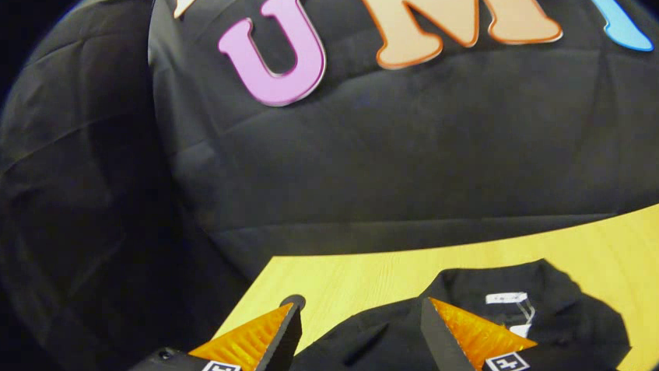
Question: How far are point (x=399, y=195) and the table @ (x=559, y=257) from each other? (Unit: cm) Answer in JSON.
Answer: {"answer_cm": 36}

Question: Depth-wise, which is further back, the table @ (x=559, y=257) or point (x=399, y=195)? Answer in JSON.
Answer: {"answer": "point (x=399, y=195)"}

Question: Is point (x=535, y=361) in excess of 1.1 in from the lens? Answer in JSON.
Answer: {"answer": true}

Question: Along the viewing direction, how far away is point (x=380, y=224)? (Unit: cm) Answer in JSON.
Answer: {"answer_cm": 59}

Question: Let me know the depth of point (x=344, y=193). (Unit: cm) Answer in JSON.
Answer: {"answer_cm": 60}

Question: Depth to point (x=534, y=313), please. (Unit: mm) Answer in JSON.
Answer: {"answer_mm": 187}

